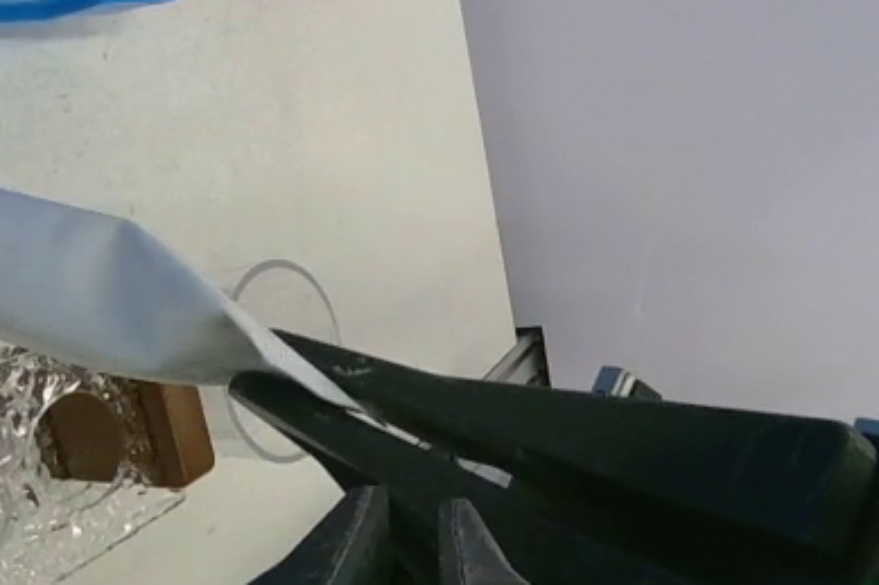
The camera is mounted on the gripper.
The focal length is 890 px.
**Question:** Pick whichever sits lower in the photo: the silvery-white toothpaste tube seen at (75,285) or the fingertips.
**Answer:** the fingertips

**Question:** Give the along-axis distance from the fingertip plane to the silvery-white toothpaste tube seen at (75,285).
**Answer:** roughly 35 mm

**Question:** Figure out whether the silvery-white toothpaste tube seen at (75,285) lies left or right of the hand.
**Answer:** left

